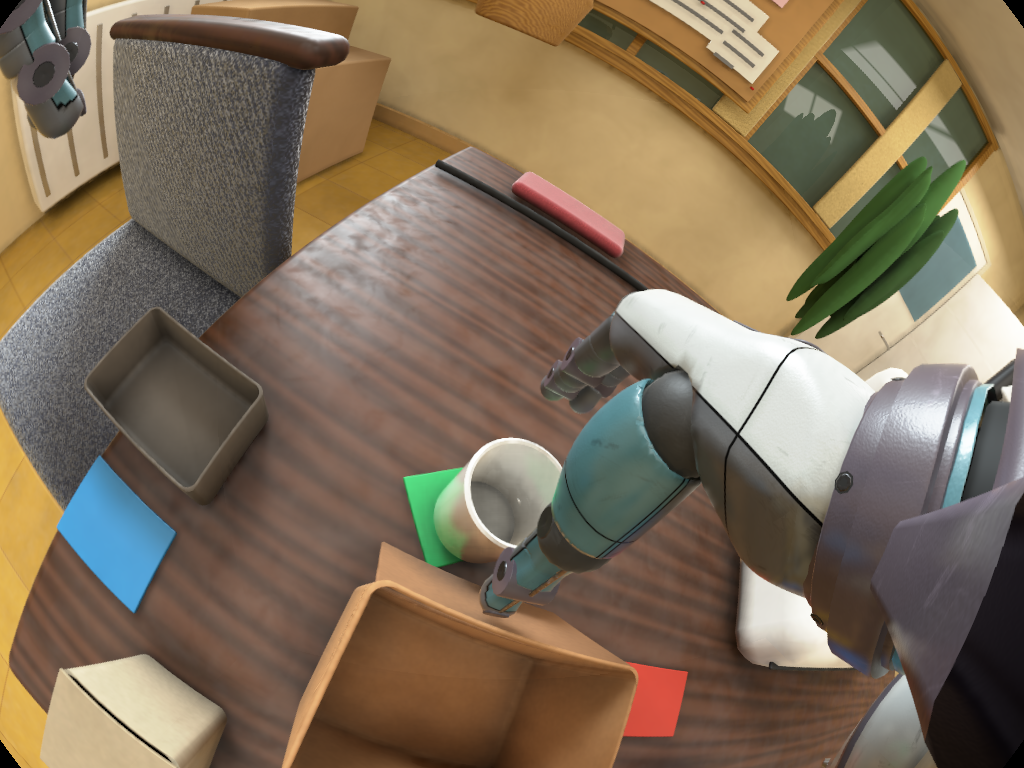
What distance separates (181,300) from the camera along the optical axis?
0.486 m

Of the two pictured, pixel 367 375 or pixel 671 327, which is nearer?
pixel 671 327

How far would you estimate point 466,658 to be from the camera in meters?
0.237

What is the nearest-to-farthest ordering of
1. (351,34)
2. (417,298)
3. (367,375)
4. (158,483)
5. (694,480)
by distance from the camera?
(694,480) → (158,483) → (367,375) → (417,298) → (351,34)

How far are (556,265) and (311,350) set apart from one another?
1.305ft

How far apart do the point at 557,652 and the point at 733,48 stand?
7.547 ft

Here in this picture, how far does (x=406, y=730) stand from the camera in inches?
7.30

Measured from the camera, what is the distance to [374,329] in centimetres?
36.4

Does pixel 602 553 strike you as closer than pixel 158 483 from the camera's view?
Yes

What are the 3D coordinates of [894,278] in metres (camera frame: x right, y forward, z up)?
(1.623, 0.953, 0.448)

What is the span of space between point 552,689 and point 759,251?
2747mm

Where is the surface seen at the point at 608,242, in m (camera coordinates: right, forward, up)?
(0.183, 0.663, 0.268)

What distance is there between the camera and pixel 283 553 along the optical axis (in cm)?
22.4

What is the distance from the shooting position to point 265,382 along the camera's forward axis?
283 mm

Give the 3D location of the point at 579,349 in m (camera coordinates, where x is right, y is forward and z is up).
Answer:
(0.035, 0.191, 0.018)

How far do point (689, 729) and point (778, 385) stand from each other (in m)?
0.455

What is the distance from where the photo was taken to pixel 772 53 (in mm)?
1022

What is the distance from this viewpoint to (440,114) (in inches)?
81.73

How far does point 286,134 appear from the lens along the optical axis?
308 millimetres

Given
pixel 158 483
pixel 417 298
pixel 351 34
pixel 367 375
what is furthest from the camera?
pixel 351 34

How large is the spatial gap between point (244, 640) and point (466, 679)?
0.558 ft

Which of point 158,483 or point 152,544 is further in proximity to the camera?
point 158,483

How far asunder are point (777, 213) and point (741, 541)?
2.699 metres
